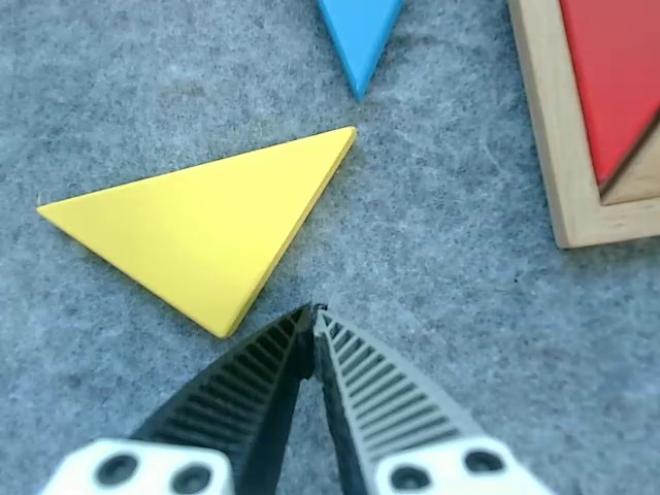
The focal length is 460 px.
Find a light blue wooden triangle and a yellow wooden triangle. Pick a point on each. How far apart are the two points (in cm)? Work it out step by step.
Light blue wooden triangle: pixel (359, 30), depth ≈ 12.4 cm
Yellow wooden triangle: pixel (206, 227), depth ≈ 12.5 cm
Offset across the image ≈ 6.6 cm
Depth offset = 12.5 − 12.4 = 0.1 cm
Straight-line distance = √(offset across the image² + depth offset²) = √(6.6² + 0.1²) = 6.6 cm
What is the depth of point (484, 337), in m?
0.12
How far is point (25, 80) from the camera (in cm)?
14.2
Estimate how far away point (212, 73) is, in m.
0.14
